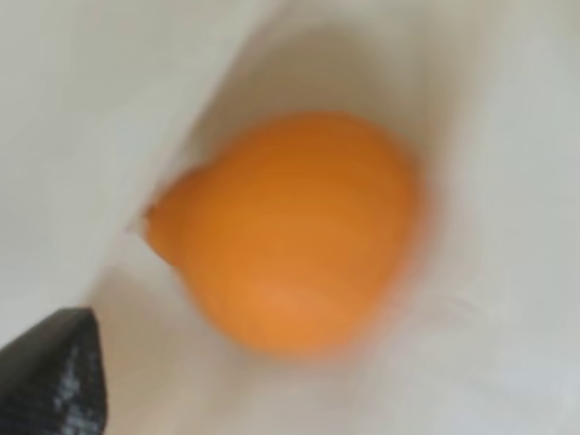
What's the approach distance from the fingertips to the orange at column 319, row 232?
Still 80 mm.

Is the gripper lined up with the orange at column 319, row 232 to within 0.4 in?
No

